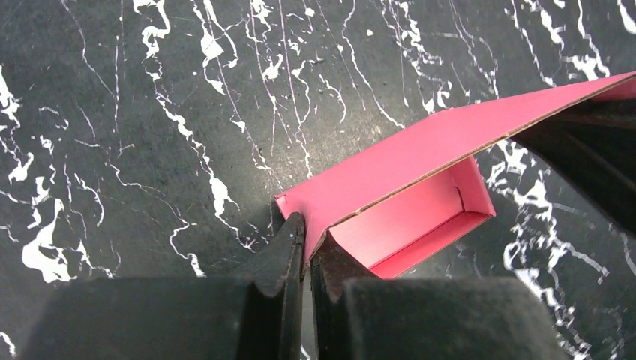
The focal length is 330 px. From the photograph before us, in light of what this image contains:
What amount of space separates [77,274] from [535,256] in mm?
342

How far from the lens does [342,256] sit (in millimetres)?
94

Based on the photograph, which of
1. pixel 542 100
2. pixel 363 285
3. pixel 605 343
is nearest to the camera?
pixel 363 285

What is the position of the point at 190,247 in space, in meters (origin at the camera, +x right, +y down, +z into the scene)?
(-0.087, 0.046, 0.231)

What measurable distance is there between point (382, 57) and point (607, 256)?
0.244 metres

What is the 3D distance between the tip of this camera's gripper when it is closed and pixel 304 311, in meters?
0.115

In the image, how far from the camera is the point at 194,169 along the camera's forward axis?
9.21 inches

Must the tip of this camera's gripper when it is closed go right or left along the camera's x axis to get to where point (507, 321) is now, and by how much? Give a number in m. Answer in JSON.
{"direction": "right", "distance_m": 0.021}

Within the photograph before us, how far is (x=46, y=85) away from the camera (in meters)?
0.227

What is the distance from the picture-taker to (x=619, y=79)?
12.1 centimetres

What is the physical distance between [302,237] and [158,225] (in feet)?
0.502

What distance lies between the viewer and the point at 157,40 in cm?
23.6

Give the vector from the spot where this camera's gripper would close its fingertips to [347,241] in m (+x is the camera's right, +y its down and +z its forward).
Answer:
(0.026, 0.021, 0.069)

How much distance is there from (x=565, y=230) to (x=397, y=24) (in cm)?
21.3

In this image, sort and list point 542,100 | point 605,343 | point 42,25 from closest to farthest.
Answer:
1. point 542,100
2. point 42,25
3. point 605,343

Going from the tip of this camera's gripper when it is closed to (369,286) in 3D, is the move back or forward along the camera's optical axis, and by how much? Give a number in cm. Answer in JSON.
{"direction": "back", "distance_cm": 11.6}

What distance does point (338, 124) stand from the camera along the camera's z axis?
0.806 feet

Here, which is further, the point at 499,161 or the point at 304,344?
the point at 499,161

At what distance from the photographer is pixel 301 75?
0.803 ft

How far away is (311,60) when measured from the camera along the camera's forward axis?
24.6 cm

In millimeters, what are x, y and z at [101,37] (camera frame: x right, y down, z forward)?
(-152, -106, 232)

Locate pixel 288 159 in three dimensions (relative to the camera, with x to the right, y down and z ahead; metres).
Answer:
(-0.018, -0.018, 0.241)

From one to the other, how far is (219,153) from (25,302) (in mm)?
166

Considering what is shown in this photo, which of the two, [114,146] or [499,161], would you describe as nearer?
[114,146]

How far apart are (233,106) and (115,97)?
0.084m

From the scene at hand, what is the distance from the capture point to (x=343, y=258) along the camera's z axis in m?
0.093

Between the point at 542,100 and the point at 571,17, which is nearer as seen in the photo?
the point at 542,100
